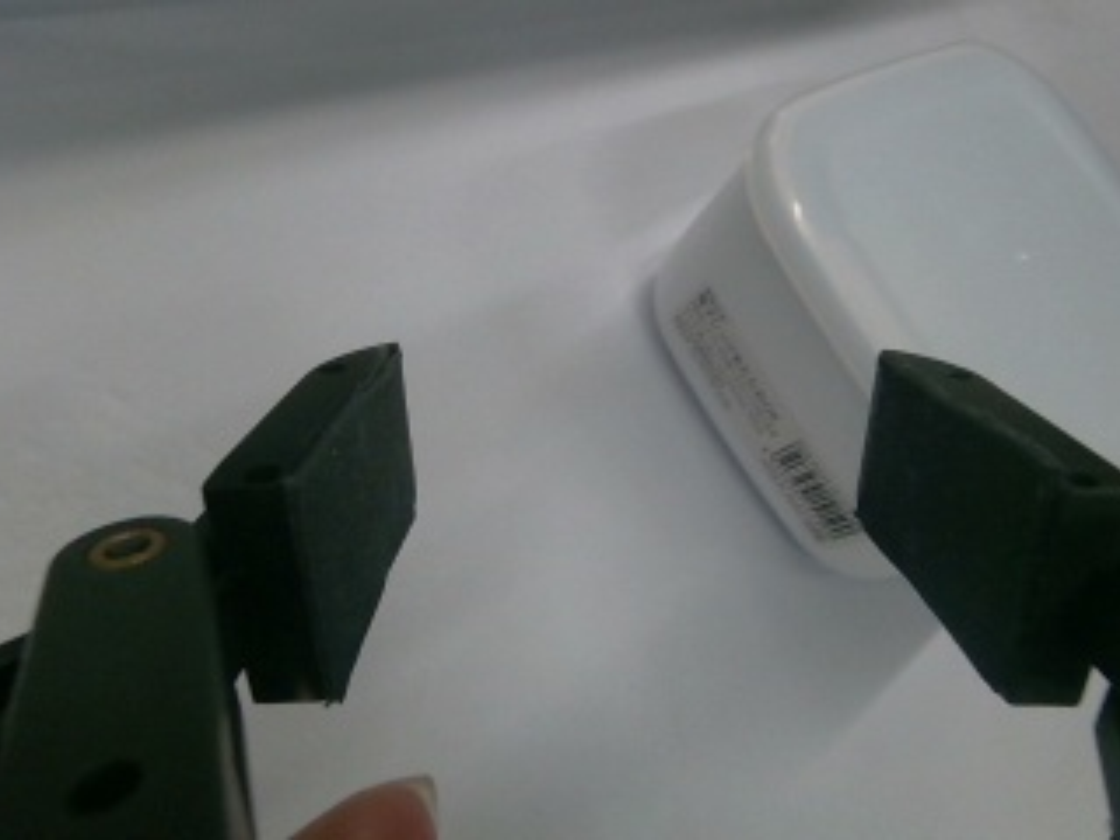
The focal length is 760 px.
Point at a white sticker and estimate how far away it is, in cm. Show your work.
Location: (705, 323)
Edge pixels: (691, 307), (836, 538)
Apparent span = sqrt((836 - 691)^2 + (538 - 307)^2) = 273 px
Actual span: about 6.6 cm
Distance = focal length * actual span / apparent span = 760 * 6.6 / 273 = 18.4 cm
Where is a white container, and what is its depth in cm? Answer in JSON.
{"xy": [925, 225], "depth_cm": 16.6}
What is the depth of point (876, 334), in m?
0.150
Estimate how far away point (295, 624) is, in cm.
7.6
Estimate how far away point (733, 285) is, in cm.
17.2
